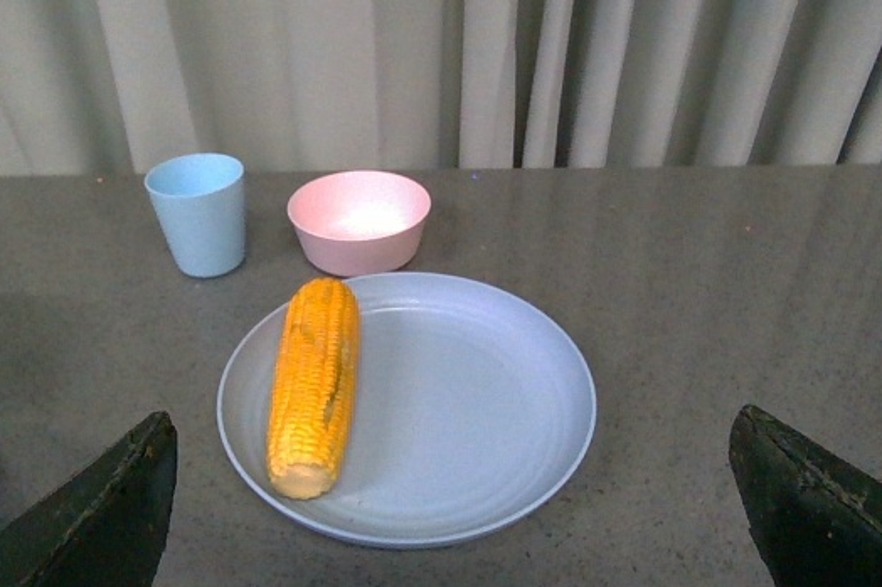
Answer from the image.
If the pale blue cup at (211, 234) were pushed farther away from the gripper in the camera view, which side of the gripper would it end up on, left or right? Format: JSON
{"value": "left"}
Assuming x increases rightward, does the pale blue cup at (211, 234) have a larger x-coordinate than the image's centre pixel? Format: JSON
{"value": "no"}
